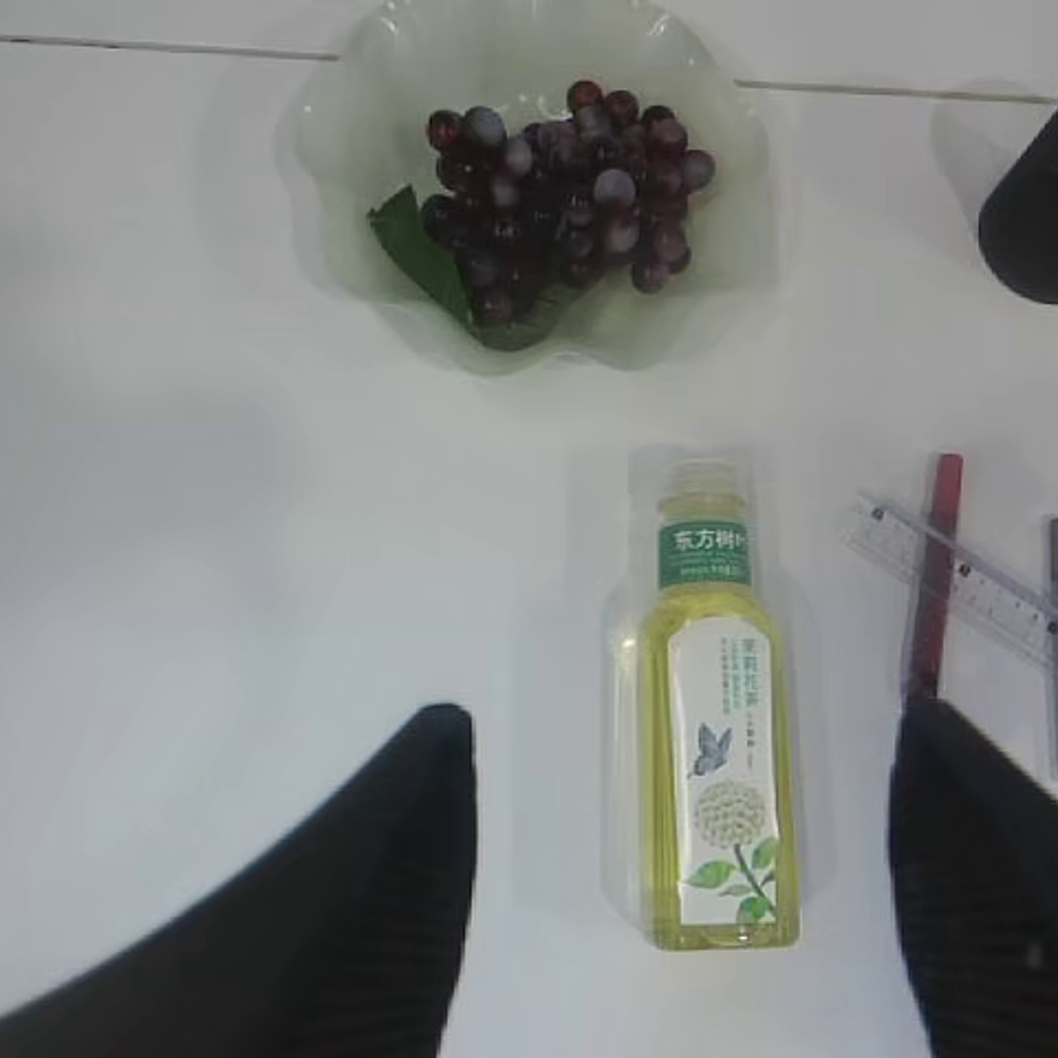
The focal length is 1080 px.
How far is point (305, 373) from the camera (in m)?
0.515
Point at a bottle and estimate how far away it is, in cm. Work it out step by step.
Location: (719, 836)
Edge pixels: (643, 706), (784, 702)
Span in pixels = sqrt((784 - 643)^2 + (706 - 702)^2) = 141 px
Real span: about 5.8 cm
Distance = focal length * real span / span in pixels = 1080 * 5.8 / 141 = 44.4 cm
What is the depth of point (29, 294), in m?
0.505
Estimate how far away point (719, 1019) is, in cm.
46.0
